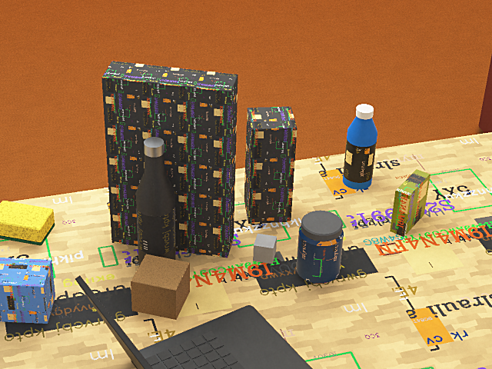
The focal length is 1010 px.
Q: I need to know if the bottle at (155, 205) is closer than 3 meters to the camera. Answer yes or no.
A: Yes.
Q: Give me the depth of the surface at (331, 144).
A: 3.47 meters.
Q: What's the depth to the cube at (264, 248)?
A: 1.63 meters.
